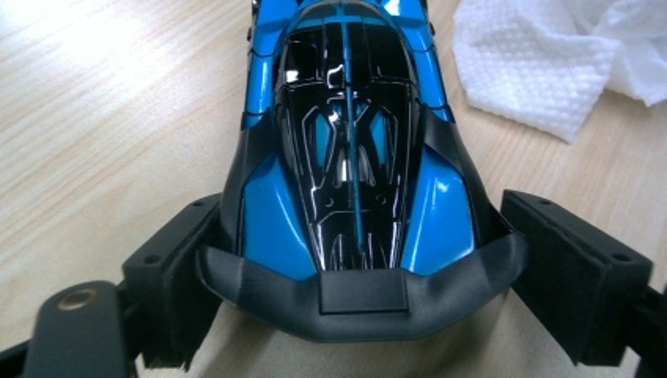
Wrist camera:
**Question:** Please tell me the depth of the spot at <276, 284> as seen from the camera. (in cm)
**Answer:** 6.4 centimetres

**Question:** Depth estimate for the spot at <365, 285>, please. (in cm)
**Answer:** 6.3 centimetres

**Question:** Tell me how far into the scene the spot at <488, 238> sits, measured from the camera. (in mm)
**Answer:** 73 millimetres

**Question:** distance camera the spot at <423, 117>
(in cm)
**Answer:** 8.6 centimetres

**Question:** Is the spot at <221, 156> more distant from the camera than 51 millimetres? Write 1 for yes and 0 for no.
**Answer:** 1

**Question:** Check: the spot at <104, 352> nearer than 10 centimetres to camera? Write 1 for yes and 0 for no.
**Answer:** 1

